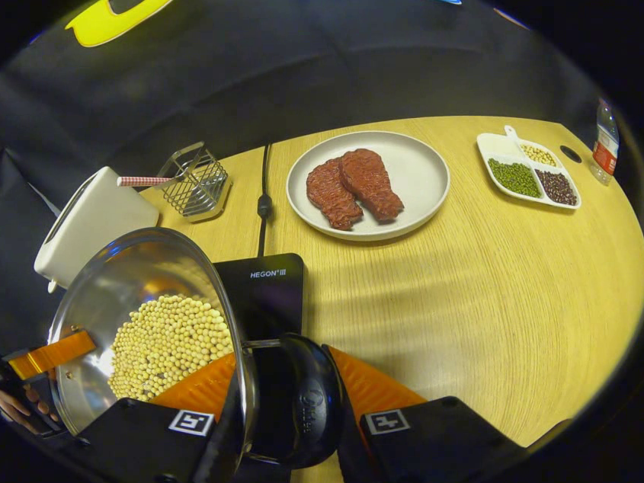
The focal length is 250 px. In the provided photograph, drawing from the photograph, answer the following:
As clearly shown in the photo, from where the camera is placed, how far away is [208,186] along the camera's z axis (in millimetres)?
354

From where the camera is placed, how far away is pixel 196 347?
16.1 centimetres

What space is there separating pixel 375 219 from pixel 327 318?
0.135 metres

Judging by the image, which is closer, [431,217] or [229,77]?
[431,217]

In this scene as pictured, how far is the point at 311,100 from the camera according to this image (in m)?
0.386

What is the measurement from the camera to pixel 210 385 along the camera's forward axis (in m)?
0.084

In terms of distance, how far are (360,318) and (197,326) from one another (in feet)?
0.488

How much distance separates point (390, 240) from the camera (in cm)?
26.3

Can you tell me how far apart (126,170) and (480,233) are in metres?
0.659

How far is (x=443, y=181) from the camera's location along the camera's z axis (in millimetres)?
263

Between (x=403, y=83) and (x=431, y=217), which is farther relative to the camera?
(x=403, y=83)

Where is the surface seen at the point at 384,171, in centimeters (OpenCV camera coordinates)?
(8.3, -10.4, 30.1)

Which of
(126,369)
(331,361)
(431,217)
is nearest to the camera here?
(331,361)

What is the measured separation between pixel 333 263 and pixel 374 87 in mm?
371

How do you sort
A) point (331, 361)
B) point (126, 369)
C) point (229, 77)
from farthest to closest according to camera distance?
point (229, 77) → point (126, 369) → point (331, 361)

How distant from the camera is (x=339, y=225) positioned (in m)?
0.267

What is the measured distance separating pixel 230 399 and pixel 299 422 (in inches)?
1.20

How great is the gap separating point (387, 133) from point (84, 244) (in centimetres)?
48.2

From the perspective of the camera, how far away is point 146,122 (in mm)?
353

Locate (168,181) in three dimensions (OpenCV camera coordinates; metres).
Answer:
(-0.213, -0.100, 0.288)

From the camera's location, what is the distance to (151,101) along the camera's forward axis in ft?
1.062

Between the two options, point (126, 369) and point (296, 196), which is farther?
point (296, 196)

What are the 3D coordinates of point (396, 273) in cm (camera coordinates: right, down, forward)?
(7.6, 3.5, 23.8)
